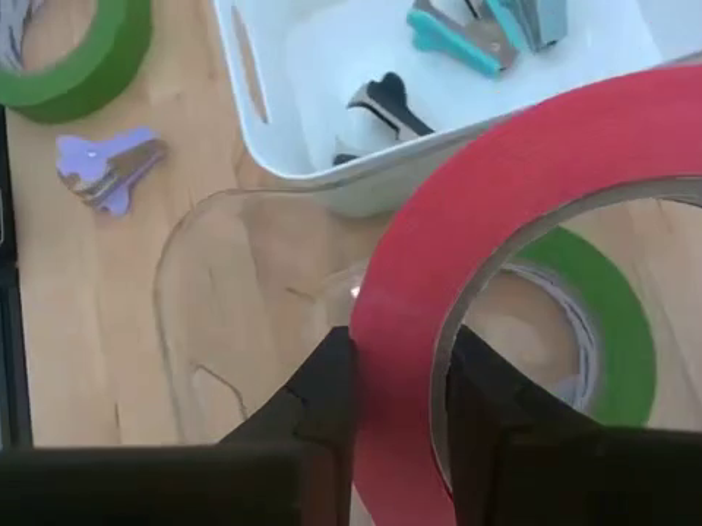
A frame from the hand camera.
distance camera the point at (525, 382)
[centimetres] 7.6 cm.
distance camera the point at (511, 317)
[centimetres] 21.7 cm.
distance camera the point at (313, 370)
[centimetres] 8.0 cm.
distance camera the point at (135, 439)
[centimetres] 24.3 cm.
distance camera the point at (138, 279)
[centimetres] 26.0 cm.
